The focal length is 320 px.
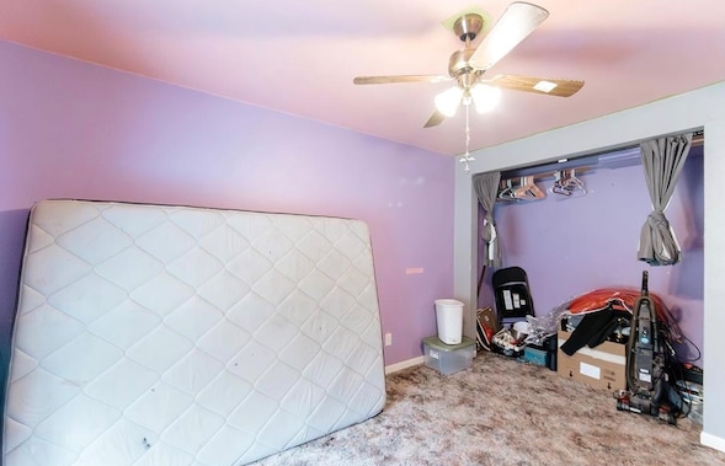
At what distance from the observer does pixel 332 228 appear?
97.2 inches

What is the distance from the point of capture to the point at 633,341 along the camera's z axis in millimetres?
2563

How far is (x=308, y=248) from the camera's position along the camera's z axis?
230cm

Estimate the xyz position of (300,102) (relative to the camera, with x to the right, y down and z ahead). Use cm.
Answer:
(-46, -97, 241)

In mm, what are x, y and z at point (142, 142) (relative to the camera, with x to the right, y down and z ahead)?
(-1406, -582, 2087)

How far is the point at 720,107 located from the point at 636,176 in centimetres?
127

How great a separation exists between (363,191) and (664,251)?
2.42 m

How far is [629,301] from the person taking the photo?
9.84 feet

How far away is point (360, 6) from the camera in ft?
4.66

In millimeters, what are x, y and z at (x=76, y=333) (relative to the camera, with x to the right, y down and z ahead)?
(-1363, 483, 1564)

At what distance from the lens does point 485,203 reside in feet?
12.3

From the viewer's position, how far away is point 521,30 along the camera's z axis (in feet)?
3.61

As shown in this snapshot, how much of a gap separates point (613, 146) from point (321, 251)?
8.23ft

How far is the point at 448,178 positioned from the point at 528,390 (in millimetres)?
2288

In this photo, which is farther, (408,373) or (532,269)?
(532,269)

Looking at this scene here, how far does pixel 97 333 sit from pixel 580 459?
2794 millimetres

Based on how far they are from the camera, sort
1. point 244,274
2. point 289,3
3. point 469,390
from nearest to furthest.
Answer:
point 289,3 < point 244,274 < point 469,390

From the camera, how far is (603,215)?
11.2 ft

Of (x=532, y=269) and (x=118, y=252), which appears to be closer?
(x=118, y=252)

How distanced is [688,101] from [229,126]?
127 inches

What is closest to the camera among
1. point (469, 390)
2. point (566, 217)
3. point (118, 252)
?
point (118, 252)

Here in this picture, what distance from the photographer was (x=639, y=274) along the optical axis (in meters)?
3.16

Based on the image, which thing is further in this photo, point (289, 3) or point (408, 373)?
point (408, 373)
